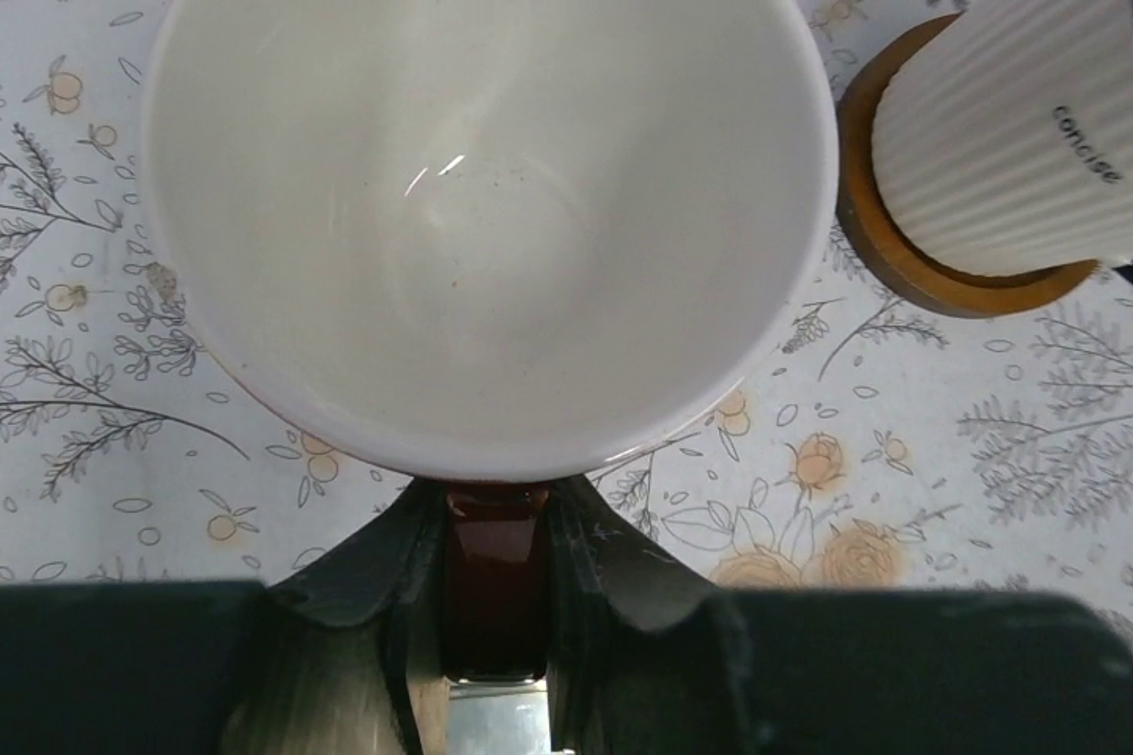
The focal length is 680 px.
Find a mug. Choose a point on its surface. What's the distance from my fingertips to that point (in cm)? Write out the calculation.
Where the fingertips would meet: pixel (507, 470), depth ≈ 14.9 cm
Mug: pixel (488, 197), depth ≈ 14.3 cm
Ahead = object depth - fingertip depth = 14.3 - 14.9 = -0.6 cm
Right of the fingertips ≈ -0.4 cm
Down from the fingertips ≈ -5.8 cm
Distance = √(ahead² + right² + down²) = √((-0.6)² + (-0.4)² + (-5.8)²) = 5.8 cm
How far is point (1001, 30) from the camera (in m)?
0.18
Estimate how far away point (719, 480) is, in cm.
23.3
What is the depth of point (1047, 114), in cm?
16.4
